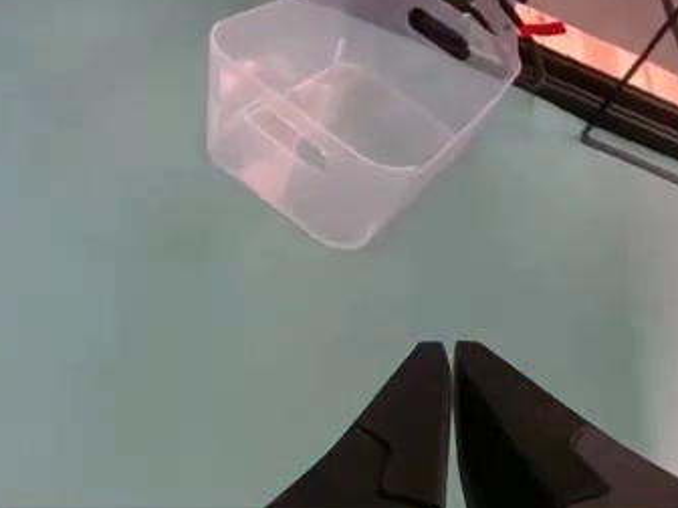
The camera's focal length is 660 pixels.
Along the camera's viewing axis, the spot at (376, 190) is 376 mm out.
From the camera's viewpoint, the farther of the spot at (648, 438) and the spot at (333, 462) is the spot at (648, 438).
Between the spot at (398, 248) and the spot at (400, 79), the one more in the foreground is the spot at (398, 248).
The vector from the spot at (610, 347) to the spot at (333, 462) has a length of 402 mm.
